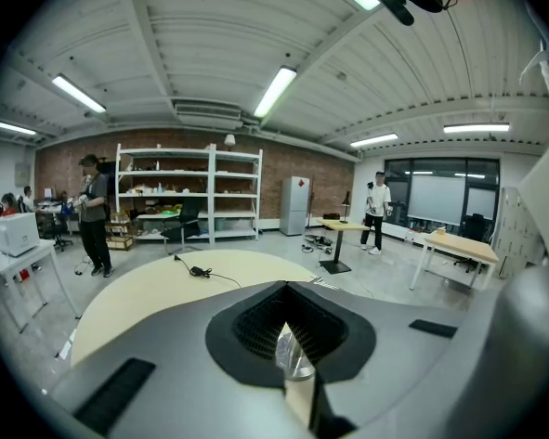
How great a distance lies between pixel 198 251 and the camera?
2.624ft

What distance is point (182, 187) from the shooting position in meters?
2.747

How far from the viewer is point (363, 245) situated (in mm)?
2879

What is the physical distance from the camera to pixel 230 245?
266.6cm

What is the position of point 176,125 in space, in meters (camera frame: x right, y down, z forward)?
(-2.139, -1.972, 2.341)

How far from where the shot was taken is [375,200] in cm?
248.2

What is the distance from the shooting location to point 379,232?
8.410 ft

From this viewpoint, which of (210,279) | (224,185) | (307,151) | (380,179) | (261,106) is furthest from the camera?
(307,151)

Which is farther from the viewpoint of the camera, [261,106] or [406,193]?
[406,193]

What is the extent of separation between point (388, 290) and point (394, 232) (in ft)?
10.315

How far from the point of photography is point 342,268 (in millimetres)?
2017

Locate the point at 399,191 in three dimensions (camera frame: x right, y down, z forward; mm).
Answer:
(3937, -858, 3435)

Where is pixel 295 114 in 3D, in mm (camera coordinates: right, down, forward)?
(432, -2261, 2565)

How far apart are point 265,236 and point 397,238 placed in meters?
4.012

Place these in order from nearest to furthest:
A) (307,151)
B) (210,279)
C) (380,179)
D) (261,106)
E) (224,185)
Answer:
(210,279)
(261,106)
(380,179)
(224,185)
(307,151)

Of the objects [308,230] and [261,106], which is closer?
[261,106]

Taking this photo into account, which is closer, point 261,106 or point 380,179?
point 261,106

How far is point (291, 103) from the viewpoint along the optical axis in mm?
2162

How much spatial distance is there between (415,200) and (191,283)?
16.937ft

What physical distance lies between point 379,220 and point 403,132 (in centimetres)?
227.1

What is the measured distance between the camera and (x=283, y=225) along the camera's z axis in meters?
3.568

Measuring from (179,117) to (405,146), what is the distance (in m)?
5.694

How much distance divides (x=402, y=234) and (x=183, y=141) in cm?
631.8
